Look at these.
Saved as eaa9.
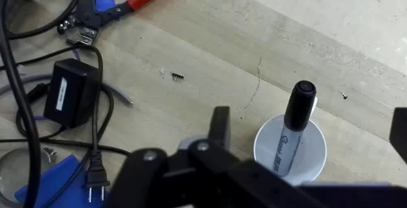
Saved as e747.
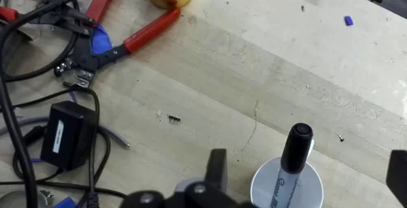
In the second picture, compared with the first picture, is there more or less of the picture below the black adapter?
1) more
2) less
2
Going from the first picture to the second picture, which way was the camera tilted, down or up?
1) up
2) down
1
